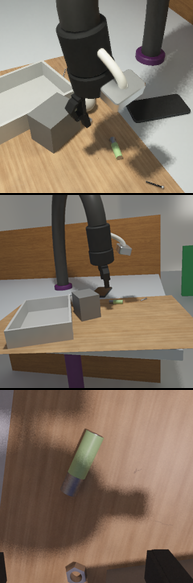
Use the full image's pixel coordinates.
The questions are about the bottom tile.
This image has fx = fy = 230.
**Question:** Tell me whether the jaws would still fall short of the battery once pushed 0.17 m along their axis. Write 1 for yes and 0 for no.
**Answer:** 0

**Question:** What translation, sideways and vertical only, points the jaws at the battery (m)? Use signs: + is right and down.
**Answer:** (0.005, -0.033)

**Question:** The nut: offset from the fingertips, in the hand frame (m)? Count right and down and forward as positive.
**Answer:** (0.002, 0.058, 0.073)

